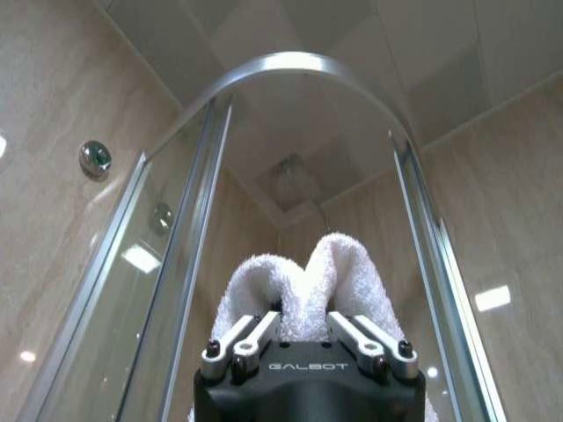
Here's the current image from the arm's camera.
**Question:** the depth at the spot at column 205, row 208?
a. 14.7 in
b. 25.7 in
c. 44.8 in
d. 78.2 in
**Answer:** b. 25.7 in

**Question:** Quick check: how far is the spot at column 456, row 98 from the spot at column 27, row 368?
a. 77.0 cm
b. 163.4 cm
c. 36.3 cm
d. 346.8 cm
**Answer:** b. 163.4 cm

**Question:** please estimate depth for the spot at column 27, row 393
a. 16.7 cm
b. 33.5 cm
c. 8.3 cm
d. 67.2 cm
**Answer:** d. 67.2 cm

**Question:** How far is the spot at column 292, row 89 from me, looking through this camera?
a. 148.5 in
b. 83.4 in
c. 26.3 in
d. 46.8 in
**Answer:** d. 46.8 in

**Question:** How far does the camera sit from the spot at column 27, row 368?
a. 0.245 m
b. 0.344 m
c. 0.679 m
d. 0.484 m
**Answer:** c. 0.679 m

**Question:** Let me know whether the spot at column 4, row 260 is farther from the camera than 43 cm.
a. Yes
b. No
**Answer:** a. Yes

